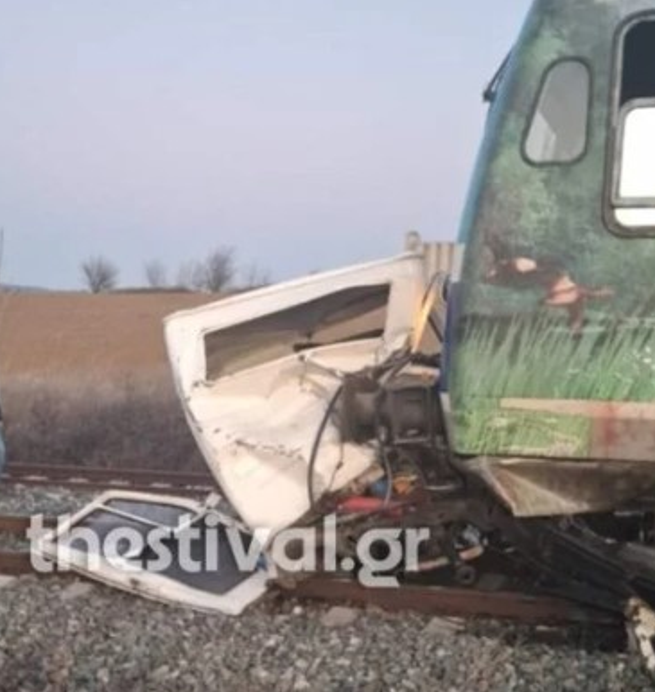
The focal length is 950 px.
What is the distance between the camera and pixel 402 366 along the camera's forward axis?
572 centimetres

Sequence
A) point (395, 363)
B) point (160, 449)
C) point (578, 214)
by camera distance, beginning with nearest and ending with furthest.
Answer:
point (578, 214), point (395, 363), point (160, 449)

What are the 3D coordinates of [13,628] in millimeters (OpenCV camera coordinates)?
(-1863, 1678, 5495)

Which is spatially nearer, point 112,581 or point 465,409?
point 465,409

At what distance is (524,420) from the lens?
173 inches

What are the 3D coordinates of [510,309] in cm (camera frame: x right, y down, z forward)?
(83, -17, 441)

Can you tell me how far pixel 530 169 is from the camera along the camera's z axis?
443 centimetres

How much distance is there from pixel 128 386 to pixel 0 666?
42.7 feet

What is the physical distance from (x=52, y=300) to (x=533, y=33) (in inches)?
2281

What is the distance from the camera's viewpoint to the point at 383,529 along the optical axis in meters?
5.87

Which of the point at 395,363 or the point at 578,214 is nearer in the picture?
the point at 578,214

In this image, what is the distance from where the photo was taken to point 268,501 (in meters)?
5.64

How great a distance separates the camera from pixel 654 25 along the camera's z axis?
4.28 m

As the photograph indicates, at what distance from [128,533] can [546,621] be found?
2.95 m

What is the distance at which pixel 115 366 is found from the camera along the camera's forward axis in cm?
2400

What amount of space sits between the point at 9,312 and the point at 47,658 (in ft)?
151

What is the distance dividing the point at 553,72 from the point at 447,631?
121 inches

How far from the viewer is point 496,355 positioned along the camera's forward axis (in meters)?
4.43

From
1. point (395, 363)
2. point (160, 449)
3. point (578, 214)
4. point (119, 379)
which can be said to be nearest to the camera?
point (578, 214)

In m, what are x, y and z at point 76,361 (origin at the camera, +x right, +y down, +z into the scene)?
(-7.07, 0.44, 26.41)

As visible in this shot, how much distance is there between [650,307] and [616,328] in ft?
0.55

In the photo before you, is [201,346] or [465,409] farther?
[201,346]

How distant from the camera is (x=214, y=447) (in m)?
5.63
